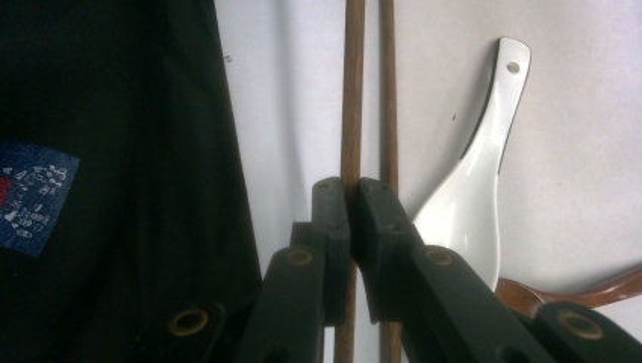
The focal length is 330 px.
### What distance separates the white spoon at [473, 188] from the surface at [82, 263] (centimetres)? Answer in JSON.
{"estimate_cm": 19.0}

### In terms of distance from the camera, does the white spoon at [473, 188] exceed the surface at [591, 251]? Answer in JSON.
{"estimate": false}

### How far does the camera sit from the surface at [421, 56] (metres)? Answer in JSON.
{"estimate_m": 0.155}

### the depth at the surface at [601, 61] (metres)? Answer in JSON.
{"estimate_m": 0.169}

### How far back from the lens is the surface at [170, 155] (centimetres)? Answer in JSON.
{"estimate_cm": 17.4}

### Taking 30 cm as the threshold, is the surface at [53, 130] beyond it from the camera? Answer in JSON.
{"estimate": false}

